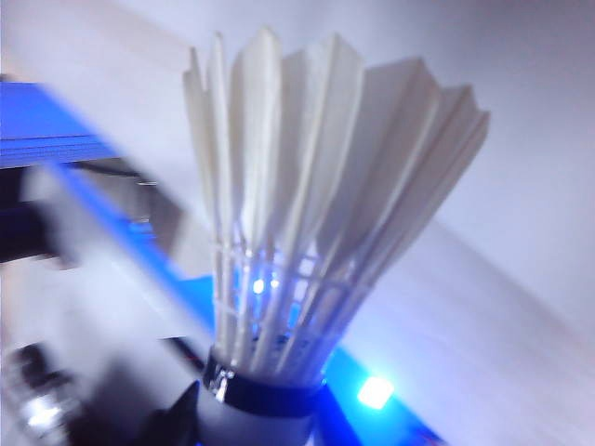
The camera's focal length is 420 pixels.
[INFO] far object the spot at pixel (462,310) vs the spot at pixel (227,423): the spot at pixel (462,310)
[INFO] the spot at pixel (48,299) camera range: 567 millimetres
[INFO] the spot at pixel (511,216) vs the spot at pixel (397,129) nearer: the spot at pixel (397,129)
[INFO] camera-nearest of the spot at pixel (16,378) and the spot at pixel (113,62): the spot at pixel (113,62)
[INFO] distance between the spot at pixel (48,299) and the spot at pixel (462,310): 536 millimetres
[INFO] true distance the spot at pixel (16,378) to the spot at pixel (227,423): 661 millimetres
